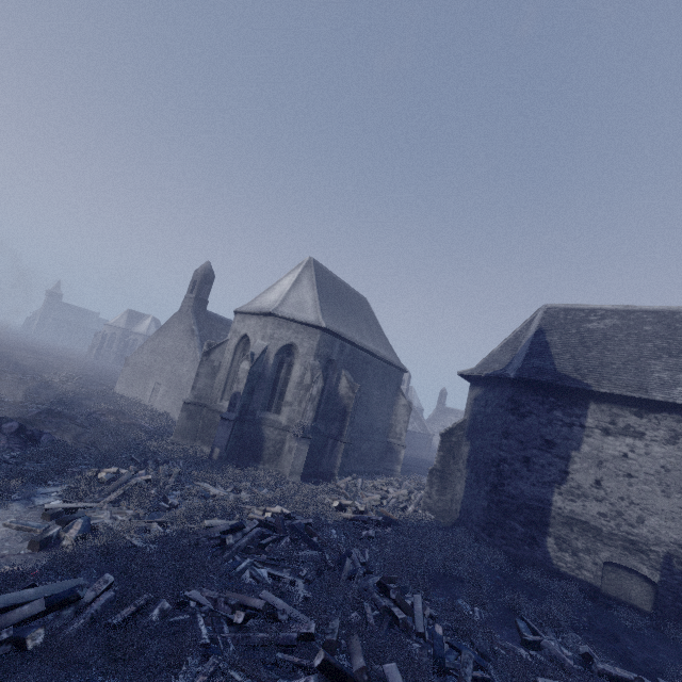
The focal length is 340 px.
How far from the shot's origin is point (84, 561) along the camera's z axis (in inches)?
245

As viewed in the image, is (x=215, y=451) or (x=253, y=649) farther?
(x=215, y=451)

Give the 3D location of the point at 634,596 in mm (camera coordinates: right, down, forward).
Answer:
(9578, 8326, 11125)

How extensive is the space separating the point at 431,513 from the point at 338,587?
1055cm

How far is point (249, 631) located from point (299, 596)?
1395 millimetres

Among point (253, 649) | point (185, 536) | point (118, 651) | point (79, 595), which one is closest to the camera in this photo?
point (118, 651)

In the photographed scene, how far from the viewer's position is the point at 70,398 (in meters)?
22.9

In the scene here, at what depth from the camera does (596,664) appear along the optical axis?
697cm

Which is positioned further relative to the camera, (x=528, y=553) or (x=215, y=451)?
(x=215, y=451)

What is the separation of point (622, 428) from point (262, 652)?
1326cm

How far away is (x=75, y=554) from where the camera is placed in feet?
22.2

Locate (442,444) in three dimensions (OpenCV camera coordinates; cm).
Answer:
(511, 522, 1712)

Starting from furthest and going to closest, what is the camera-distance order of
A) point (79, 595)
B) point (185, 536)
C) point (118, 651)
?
point (185, 536) → point (79, 595) → point (118, 651)

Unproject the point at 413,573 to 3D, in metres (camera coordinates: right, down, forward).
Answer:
(2.00, 6.38, 9.34)

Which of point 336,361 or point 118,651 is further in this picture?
point 336,361

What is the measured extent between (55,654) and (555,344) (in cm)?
1737

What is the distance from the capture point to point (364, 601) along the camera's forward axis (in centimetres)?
742

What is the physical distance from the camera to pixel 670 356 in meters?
12.8

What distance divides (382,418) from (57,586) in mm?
19511

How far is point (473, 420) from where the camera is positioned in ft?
54.1

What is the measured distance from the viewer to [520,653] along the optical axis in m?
7.19

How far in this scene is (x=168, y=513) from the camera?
9.65 metres

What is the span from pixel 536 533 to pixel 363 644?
382 inches
